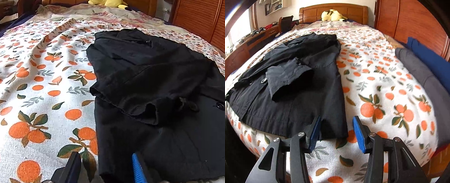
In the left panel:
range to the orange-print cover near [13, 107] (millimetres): 172
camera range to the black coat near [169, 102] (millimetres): 175
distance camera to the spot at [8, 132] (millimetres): 125
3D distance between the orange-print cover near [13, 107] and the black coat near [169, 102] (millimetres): 204
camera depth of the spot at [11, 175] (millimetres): 87
